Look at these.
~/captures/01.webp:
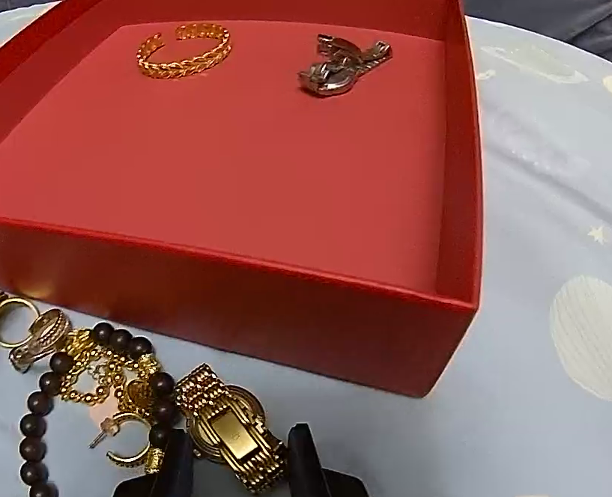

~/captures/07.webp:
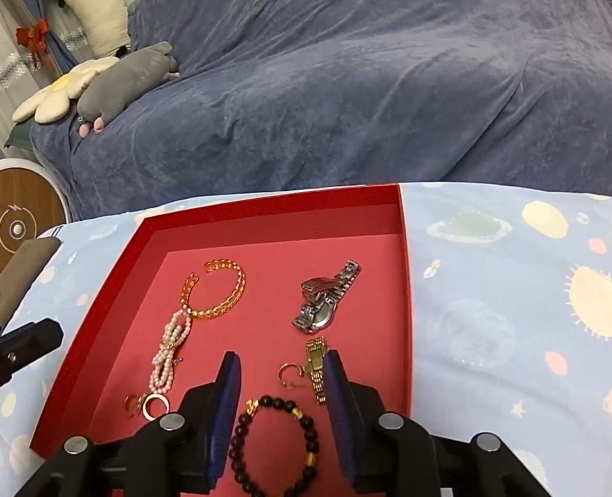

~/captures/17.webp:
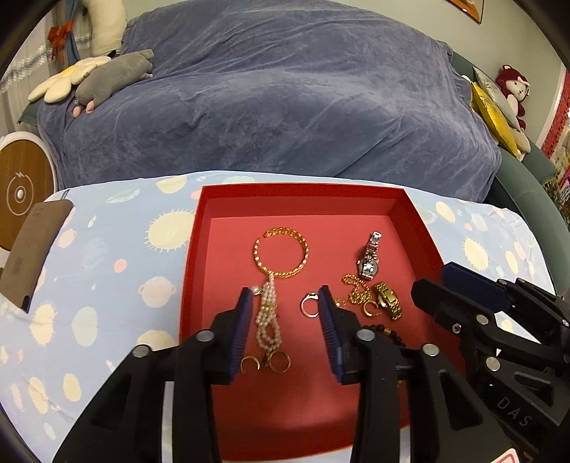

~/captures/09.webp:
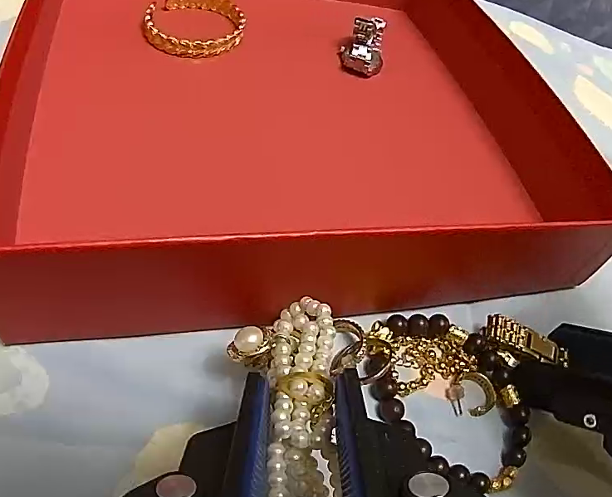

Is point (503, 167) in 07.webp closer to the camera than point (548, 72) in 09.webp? No.
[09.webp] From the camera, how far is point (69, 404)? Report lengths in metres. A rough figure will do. Approximately 0.14 meters.
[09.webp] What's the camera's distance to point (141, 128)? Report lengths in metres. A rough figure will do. Approximately 0.21 meters.
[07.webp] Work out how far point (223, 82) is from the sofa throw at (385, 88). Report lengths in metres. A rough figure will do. Approximately 0.46 meters.
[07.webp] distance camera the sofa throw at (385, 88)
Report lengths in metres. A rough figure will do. Approximately 0.62 meters.
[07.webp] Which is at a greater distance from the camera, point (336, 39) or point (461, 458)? Point (336, 39).
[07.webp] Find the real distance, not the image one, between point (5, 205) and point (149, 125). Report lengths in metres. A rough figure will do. Approximately 0.60 meters.
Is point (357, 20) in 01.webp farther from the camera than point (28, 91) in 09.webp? Yes.
